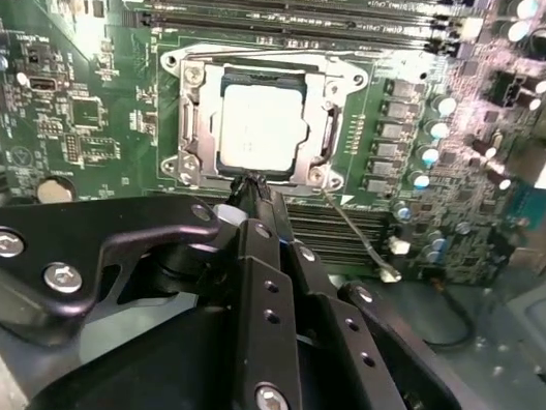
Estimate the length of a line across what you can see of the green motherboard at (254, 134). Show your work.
Real span ≈ 29.0 cm
Edges: (0, 134), (531, 134)
Span in the image = 531 - 0 = 531 px
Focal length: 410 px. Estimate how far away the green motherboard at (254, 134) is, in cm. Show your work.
Distance = focal length · real span / span in the image = 410 · 29.0 / 531 = 22.4 cm
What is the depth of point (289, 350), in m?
0.078
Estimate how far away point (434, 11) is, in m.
0.187
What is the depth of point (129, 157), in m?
0.233
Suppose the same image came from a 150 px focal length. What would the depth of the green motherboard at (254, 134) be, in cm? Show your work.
Distance = focal length · real span / span in the image = 150 · 29.0 / 531 = 8.2 cm
